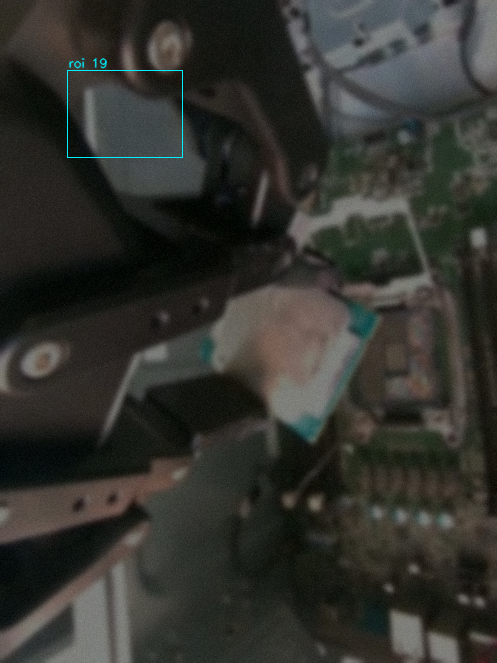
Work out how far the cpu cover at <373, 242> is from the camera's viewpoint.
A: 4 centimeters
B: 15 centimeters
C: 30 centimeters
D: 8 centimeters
C
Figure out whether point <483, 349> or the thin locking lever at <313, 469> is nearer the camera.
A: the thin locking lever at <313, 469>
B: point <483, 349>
B
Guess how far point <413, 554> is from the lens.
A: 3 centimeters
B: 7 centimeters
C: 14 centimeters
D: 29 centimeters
D
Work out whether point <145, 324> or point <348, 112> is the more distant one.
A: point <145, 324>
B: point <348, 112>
B
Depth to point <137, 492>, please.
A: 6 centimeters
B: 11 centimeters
B
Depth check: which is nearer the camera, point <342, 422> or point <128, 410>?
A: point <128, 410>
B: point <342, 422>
A
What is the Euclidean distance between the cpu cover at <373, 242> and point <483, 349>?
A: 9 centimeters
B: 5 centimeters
A
